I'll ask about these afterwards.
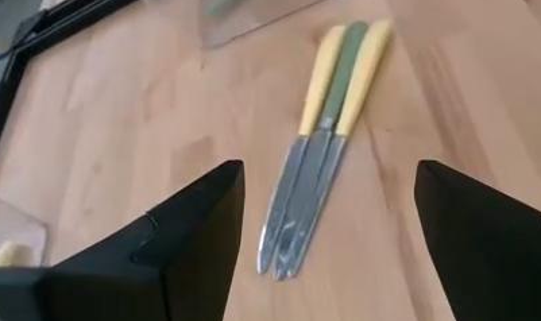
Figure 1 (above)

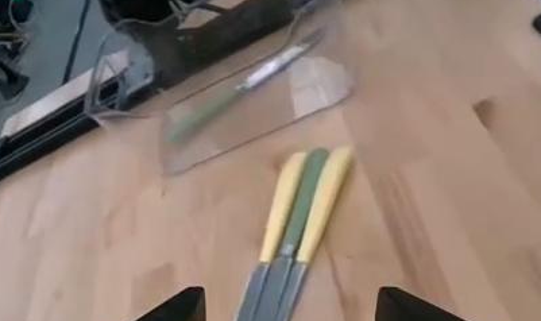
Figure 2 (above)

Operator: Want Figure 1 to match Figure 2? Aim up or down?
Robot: Up
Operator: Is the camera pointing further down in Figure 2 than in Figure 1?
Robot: No
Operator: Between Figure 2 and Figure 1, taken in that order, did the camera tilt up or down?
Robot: Down
